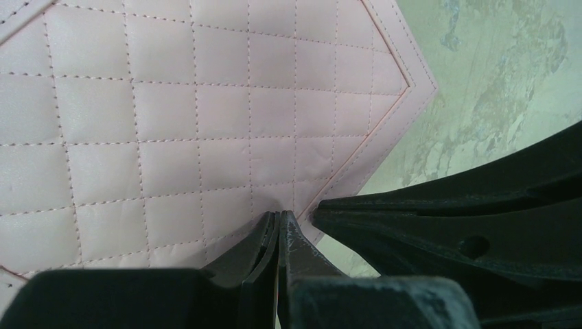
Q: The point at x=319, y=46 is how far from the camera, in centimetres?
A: Maybe 14.5 centimetres.
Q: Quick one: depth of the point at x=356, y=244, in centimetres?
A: The point at x=356, y=244 sits about 14.2 centimetres away.
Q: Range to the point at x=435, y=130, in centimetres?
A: 35.4 centimetres, roughly.
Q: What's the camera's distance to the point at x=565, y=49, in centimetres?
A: About 46.4 centimetres from the camera.
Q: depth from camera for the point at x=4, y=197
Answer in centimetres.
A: Approximately 10.0 centimetres.
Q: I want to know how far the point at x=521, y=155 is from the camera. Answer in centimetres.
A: 9.6 centimetres or so.
